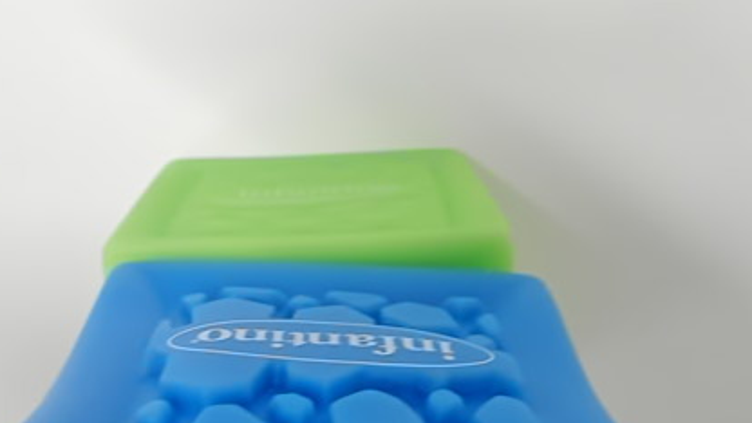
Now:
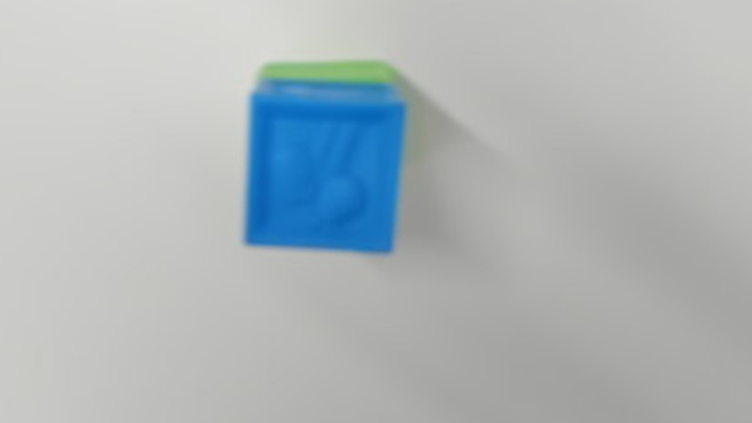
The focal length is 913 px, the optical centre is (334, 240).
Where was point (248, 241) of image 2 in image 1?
out of view
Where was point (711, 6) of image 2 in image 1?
out of view
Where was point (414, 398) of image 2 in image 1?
out of view
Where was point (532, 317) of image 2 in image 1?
out of view
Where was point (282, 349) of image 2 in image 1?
out of view
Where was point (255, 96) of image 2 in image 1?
out of view
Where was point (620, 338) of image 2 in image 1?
out of view
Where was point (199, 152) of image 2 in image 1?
[36, 353]
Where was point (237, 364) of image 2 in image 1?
out of view
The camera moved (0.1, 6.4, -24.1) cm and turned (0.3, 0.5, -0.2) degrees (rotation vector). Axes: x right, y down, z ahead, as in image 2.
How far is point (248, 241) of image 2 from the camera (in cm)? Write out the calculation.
In image 1: out of view, so can't triangulate
Estimated depth: about 31.8 cm
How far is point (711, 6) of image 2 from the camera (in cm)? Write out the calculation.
In image 1: out of view, so can't triangulate
Estimated depth: about 40.7 cm
